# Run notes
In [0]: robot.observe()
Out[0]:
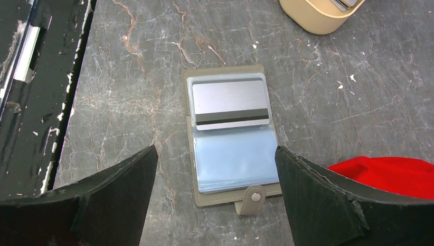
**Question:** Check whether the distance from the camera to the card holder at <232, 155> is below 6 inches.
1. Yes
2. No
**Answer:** 2. No

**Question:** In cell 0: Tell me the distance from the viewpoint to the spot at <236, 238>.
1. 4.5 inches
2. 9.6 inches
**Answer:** 2. 9.6 inches

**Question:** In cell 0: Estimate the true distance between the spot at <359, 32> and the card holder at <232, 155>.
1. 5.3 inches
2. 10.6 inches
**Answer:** 2. 10.6 inches

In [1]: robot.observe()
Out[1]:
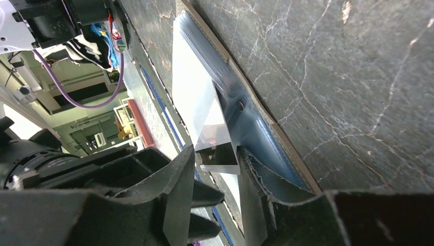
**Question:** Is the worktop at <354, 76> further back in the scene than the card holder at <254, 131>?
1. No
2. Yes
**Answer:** 1. No

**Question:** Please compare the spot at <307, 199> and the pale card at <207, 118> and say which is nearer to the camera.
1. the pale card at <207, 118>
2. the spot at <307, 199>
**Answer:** 2. the spot at <307, 199>

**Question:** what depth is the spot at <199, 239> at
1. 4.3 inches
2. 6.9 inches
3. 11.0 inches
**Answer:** 2. 6.9 inches

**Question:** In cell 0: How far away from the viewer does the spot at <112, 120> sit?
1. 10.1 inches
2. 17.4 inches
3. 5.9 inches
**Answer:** 1. 10.1 inches

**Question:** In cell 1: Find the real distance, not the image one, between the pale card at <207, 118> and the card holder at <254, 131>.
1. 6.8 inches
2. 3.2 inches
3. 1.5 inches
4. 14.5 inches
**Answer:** 3. 1.5 inches

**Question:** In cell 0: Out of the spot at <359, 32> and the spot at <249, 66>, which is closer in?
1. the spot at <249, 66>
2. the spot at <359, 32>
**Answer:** 1. the spot at <249, 66>

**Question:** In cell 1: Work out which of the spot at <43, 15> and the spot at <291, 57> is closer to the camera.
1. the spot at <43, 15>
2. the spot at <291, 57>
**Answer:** 2. the spot at <291, 57>

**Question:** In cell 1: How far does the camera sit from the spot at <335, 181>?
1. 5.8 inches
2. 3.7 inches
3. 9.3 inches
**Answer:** 2. 3.7 inches

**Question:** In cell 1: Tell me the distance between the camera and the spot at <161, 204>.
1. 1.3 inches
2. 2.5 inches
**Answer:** 2. 2.5 inches

